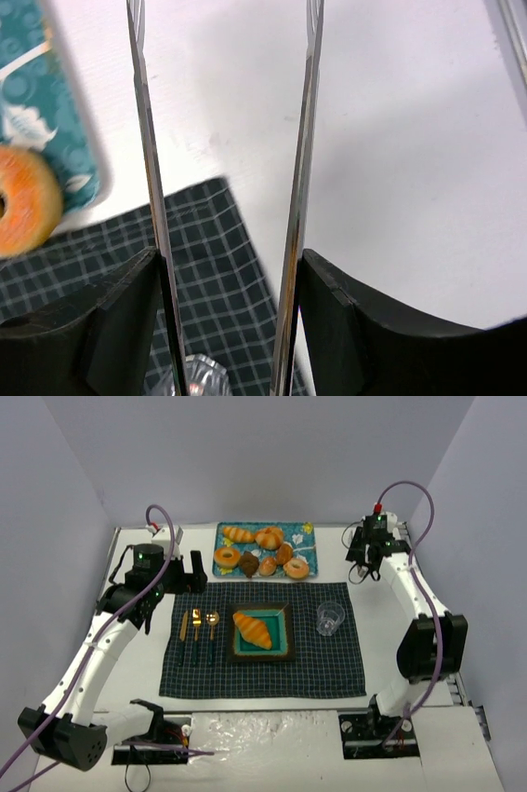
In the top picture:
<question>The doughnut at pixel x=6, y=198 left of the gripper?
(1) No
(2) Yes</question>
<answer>(2)</answer>
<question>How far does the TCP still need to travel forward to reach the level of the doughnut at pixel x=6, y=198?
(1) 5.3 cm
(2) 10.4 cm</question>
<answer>(2)</answer>
